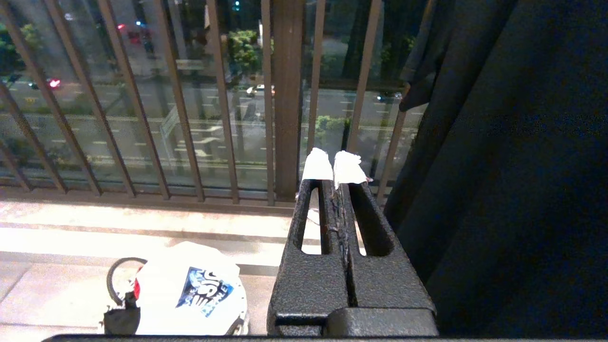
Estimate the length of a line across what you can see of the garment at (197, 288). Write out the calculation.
Real span: about 31.8 cm
Edge pixels: (133, 288), (244, 288)
Span in the image = 244 - 133 = 111 px
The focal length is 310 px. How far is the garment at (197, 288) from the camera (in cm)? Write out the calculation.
Depth = focal length * real span / span in the image = 310 * 31.8 / 111 = 88.8 cm
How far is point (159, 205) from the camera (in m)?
1.14
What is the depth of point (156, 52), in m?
0.80
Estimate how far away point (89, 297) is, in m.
1.18
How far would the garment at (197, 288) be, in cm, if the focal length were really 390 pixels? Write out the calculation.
Depth = focal length * real span / span in the image = 390 * 31.8 / 111 = 111.7 cm
